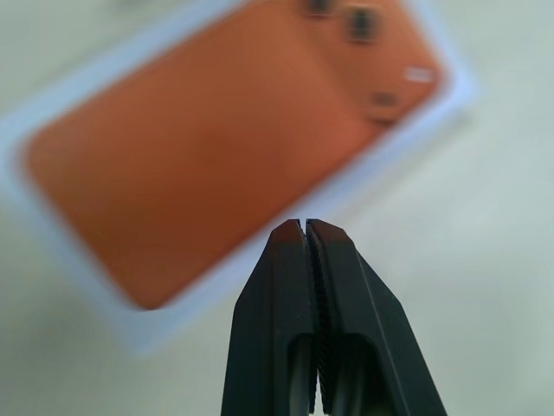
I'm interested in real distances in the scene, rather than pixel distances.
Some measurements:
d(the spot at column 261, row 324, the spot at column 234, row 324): 0.5 cm.
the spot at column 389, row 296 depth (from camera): 6.7 cm.
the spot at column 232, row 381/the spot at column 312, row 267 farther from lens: The spot at column 312, row 267.
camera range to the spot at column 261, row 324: 6.2 cm.
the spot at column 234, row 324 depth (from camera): 6.3 cm.
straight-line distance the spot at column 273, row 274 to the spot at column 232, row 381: 2.2 cm.
